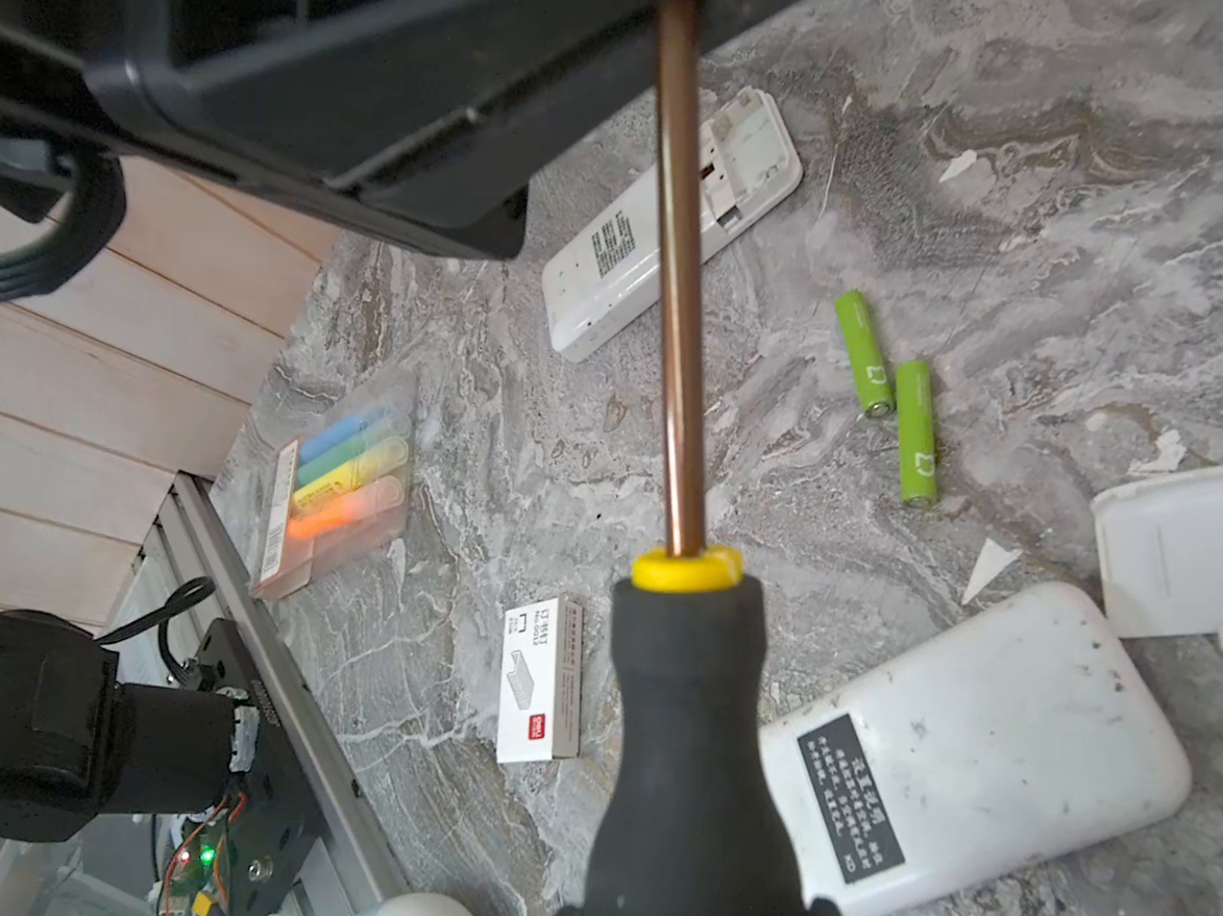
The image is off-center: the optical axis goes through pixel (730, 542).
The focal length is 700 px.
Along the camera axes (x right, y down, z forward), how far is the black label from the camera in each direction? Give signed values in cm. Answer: (4.4, 6.3, 18.5)
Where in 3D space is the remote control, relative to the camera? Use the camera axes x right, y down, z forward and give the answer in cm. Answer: (-3.7, -11.4, 30.8)
